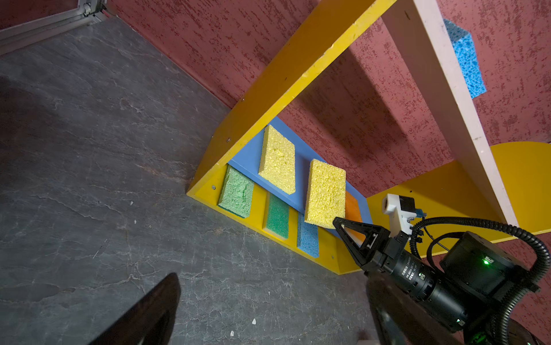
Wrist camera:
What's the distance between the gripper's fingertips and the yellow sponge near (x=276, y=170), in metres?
0.252
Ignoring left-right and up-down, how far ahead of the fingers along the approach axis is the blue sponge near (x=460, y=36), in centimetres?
14.8
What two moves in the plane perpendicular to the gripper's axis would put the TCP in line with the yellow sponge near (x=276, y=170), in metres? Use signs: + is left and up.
-0.009, -0.064
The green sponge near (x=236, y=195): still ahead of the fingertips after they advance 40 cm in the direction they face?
no
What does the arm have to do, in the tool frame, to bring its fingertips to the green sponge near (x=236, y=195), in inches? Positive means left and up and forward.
3.0, -5.8, 11.6
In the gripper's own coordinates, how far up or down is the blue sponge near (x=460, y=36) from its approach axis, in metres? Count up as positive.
0.111
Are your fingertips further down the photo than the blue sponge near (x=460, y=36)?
yes
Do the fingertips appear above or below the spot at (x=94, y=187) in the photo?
below
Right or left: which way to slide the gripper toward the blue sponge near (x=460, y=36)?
right
